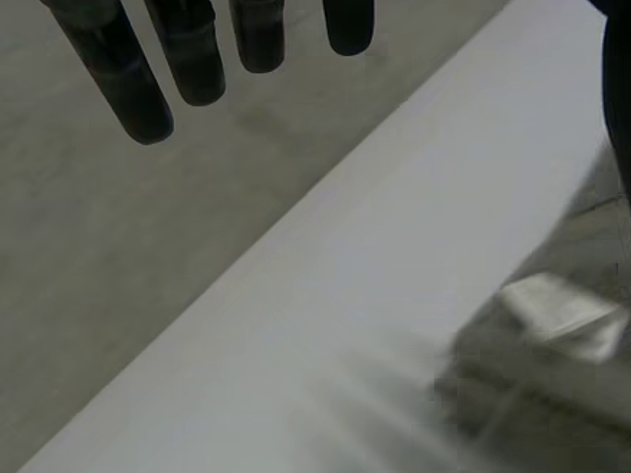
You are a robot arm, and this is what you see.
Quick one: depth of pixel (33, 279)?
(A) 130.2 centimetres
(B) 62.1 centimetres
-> B
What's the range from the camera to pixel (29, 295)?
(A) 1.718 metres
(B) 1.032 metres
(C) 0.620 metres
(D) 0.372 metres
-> C
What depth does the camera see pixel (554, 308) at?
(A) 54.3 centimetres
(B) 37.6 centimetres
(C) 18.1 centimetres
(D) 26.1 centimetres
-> D
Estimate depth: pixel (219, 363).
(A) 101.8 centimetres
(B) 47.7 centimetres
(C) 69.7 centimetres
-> B
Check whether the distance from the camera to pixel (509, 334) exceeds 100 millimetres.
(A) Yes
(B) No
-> A
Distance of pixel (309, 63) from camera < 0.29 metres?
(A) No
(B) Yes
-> A
